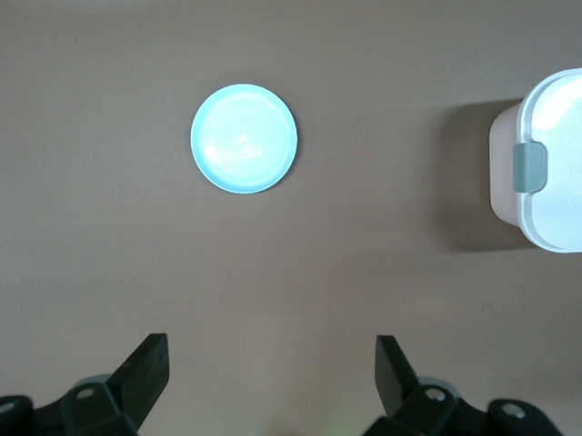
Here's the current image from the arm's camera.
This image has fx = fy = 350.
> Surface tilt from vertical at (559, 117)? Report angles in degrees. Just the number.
87
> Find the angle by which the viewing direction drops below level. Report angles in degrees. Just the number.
82
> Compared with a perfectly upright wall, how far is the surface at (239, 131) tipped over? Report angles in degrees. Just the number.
89
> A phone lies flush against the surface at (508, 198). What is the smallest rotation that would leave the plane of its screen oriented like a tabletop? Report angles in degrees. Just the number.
82
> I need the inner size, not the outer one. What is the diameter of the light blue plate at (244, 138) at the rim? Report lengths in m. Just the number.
0.169
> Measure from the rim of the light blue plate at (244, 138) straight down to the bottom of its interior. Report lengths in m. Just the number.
0.012
